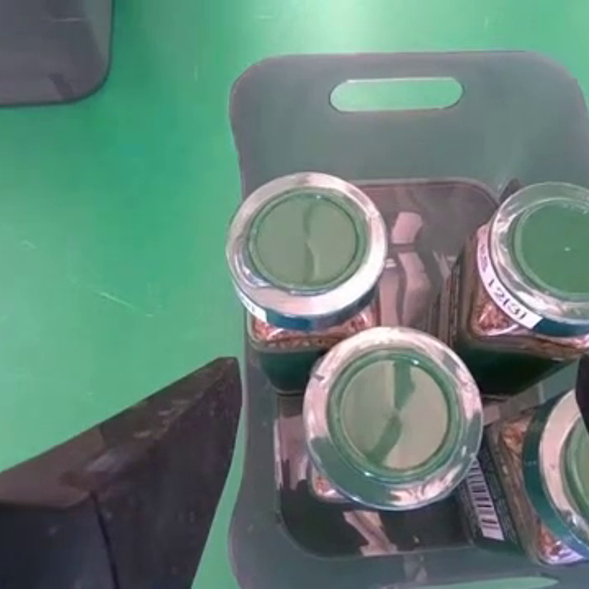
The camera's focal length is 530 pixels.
- Does hugging the right side of the frame give less or more clearance from the round jar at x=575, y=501 than hugging the left side?
- Less.
- From the camera's perspective, should a hand pushing the round jar sideways away from the gripper start on its right or left side?
- Left.
